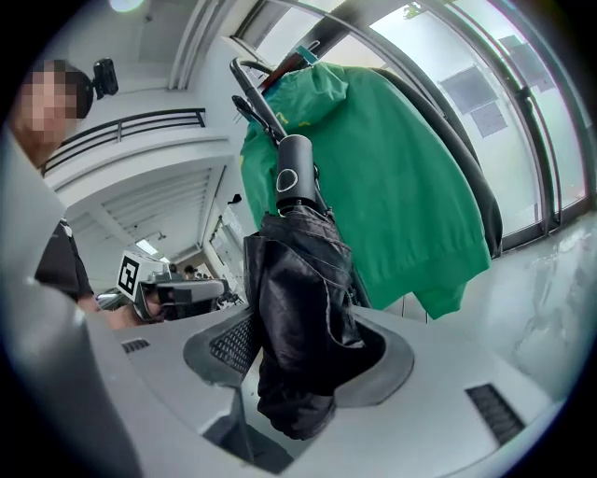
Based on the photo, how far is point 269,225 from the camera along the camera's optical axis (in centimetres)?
9.4

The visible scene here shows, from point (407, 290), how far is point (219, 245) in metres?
2.486

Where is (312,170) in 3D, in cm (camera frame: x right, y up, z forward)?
(1.2, 5.7, 11.8)

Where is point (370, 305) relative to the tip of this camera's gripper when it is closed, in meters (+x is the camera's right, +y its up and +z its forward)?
(0.132, -0.070, 0.107)

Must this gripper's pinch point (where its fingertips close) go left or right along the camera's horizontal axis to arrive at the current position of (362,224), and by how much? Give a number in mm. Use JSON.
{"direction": "right", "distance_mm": 144}

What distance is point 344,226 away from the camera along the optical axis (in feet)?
1.019

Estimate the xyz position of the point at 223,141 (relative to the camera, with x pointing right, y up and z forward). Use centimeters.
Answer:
(-108.8, 135.5, 168.1)

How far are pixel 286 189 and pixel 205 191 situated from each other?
10.824 feet

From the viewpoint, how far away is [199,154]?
4.648 ft

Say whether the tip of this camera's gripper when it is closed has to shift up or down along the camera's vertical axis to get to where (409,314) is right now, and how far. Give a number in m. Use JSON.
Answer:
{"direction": "down", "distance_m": 0.533}

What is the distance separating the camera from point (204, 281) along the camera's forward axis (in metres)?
0.175

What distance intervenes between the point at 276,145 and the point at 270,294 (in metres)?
0.201

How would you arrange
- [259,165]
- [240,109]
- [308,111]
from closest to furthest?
[240,109] < [308,111] < [259,165]

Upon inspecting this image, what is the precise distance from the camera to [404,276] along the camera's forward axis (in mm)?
269

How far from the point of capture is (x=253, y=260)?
8.8 centimetres

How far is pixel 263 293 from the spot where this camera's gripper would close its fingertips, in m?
0.032

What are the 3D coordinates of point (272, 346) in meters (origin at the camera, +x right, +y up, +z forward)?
(-0.017, -0.075, 0.079)

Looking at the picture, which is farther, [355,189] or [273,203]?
[273,203]

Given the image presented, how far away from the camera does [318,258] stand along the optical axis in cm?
8.5

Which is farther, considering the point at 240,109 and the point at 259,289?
the point at 240,109

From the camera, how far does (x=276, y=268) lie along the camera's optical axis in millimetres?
83

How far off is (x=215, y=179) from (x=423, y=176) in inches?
110.08

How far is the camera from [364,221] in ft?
0.924

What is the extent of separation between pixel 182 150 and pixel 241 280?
2.104 metres

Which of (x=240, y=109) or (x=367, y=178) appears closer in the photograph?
(x=240, y=109)

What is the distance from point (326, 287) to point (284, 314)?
31 mm

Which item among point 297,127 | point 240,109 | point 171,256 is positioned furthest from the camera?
point 171,256
